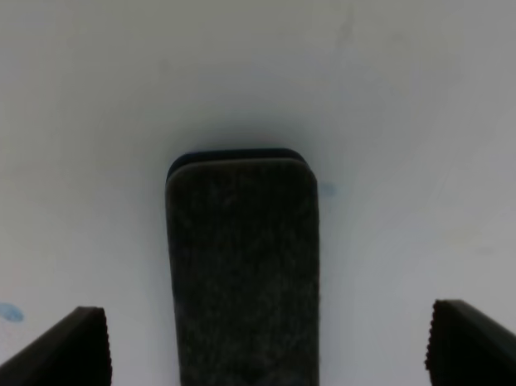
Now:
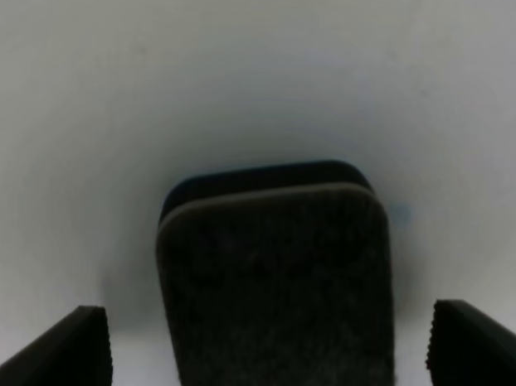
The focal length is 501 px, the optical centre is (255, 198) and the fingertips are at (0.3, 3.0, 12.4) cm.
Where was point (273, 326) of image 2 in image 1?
[239, 251]
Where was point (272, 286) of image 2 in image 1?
[239, 222]
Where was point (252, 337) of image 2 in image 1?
[225, 259]
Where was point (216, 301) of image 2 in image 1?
[202, 230]
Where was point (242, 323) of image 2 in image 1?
[219, 247]
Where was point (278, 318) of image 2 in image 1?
[242, 246]
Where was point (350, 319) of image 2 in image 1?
[290, 250]
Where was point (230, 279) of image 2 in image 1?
[213, 215]
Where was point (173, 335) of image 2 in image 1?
[172, 255]
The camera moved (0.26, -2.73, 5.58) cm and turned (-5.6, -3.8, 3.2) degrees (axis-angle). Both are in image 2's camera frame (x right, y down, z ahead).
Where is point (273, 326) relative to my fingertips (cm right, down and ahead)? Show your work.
In image 1: (239, 251)
Lens distortion: small
Corrected for the turn = (239, 251) rotated by (5.6, 3.8, -3.2) degrees = (274, 202)
Disparity in y = 202 - 326 = -124 px
Pixels from centre = 202 - 198 = 4 px
Depth = (focal length * move down - pixels from centre * move ahead) / disparity = (501 * (-2.73) - 4 * 5.58) / (-124) = (-1367.73 - 22.32) / (-124) = -1390.05 / (-124) = 11.2 cm
Right of the camera = (x - centre x) * depth / focal length = (273 - 255) * 11.2 / 501 = 0.4 cm
Down from the camera = (y - centre y) * depth / focal length = (326 - 198) * 11.2 / 501 = 2.9 cm
From the fingertips = (right, down, depth) - fingertips = (0.4, 2.9, 11.2) - (0.3, 3.0, 12.4) = (0.1, -0.1, -1.2) cm
Between the fingers? yes
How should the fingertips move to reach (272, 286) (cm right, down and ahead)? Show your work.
In image 1: (239, 222)
Lens distortion: small
Corrected for the turn = (239, 222) rotated by (5.6, 3.8, -3.2) degrees = (272, 173)
Disparity in y = 173 - 286 = -113 px
Pixels from centre = 173 - 198 = -25 px
Depth = (focal length * move down - pixels from centre * move ahead) / disparity = (501 * (-2.73) - (-25) * 5.58) / (-113) = (-1367.73 - (-139.5)) / (-113) = -1228.23 / (-113) = 10.9 cm
Right of the camera = (x - centre x) * depth / focal length = (272 - 255) * 10.9 / 501 = 0.4 cm
Down from the camera = (y - centre y) * depth / focal length = (286 - 198) * 10.9 / 501 = 1.9 cm
From the fingertips = (right, down, depth) - fingertips = (0.4, 1.9, 10.9) - (0.3, 3.0, 12.4) = (0.1, -1.1, -1.5) cm
Between the fingers? maybe
